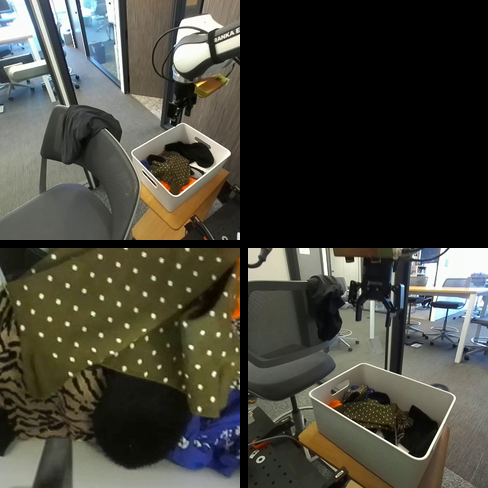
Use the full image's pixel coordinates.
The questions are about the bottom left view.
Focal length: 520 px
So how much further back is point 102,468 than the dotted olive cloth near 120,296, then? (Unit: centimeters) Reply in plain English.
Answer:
6.7 cm farther.
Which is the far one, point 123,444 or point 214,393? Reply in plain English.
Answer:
The farther one is point 123,444.
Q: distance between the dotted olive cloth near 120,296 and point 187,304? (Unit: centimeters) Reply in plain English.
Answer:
My estimate is 5.3 cm.
